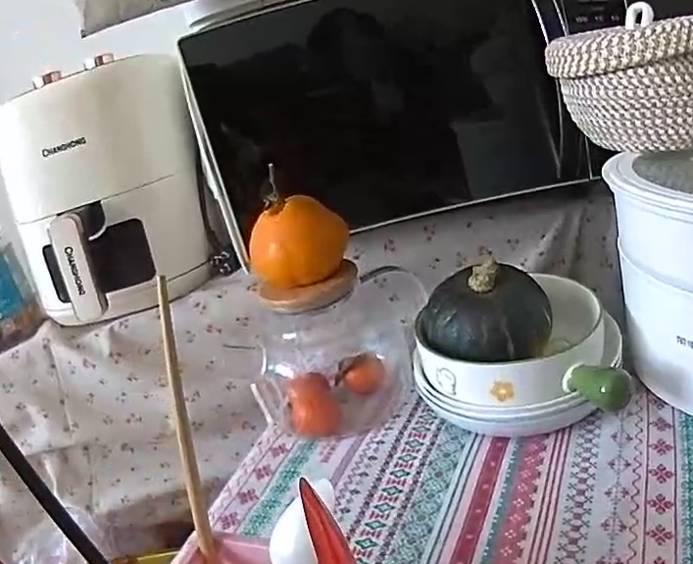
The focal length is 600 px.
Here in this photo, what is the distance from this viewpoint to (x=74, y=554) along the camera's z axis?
60.1 centimetres

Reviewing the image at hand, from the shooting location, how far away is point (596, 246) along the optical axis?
2.212 ft

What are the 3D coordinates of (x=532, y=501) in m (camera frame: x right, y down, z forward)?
(0.127, 0.144, 0.375)

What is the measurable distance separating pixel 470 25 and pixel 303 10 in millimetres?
158

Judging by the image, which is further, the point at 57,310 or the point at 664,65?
the point at 57,310

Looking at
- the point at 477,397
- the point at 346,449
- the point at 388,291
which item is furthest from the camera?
the point at 388,291

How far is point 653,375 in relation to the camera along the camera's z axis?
41.7 cm

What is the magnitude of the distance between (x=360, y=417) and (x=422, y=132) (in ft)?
0.935

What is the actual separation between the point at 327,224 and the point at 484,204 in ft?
0.839

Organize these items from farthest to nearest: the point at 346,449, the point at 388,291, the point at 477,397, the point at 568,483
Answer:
the point at 388,291
the point at 346,449
the point at 477,397
the point at 568,483

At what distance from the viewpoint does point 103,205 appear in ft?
2.046

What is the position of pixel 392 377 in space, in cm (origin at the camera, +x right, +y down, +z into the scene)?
(4.2, 8.7, 54.6)

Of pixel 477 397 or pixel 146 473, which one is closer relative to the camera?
pixel 477 397

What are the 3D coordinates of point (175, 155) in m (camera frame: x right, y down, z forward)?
(-0.192, -0.152, 0.666)

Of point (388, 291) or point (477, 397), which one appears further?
point (388, 291)

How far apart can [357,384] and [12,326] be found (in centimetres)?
45.4

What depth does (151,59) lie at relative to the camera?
63.4cm

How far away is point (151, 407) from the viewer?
2.182 feet

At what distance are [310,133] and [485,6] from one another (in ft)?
0.703

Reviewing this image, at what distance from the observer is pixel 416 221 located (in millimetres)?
658

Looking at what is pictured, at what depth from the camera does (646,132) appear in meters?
0.434

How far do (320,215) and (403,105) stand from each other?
0.176 meters

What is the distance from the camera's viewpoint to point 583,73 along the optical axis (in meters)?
0.433
